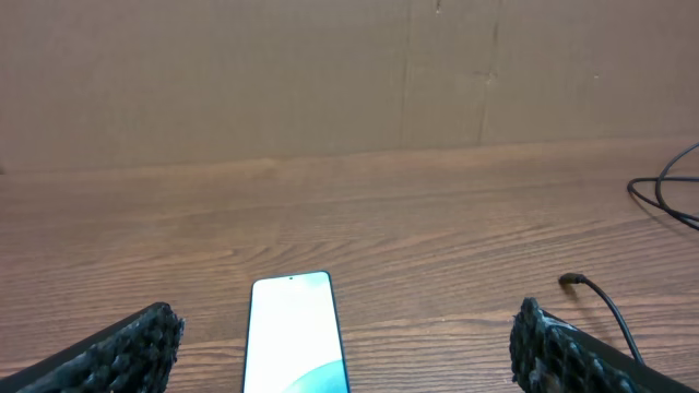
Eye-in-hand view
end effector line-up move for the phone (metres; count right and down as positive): (-0.045, +0.157)
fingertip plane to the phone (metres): 0.139
